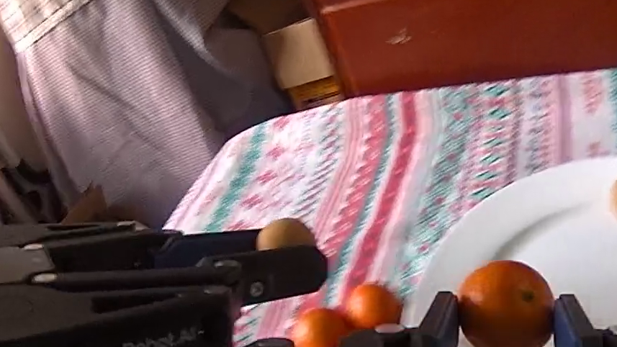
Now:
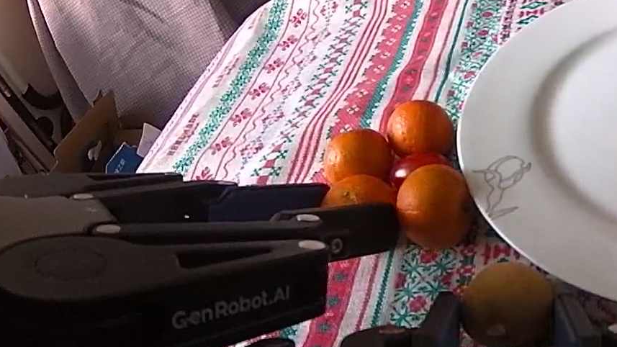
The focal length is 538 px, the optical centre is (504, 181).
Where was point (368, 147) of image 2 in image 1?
[331, 325]
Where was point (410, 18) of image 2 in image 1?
[377, 172]
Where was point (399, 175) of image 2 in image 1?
out of view
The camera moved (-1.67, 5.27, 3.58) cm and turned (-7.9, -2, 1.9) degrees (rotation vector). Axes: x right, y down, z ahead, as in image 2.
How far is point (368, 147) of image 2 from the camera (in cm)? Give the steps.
Same point in image 1: (331, 325)
Lens distortion: too large to triangulate
Estimated depth ≈ 22.5 cm
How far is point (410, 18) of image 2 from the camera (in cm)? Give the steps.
Same point in image 1: (377, 172)
Lens distortion: too large to triangulate
Estimated depth ≈ 34.6 cm
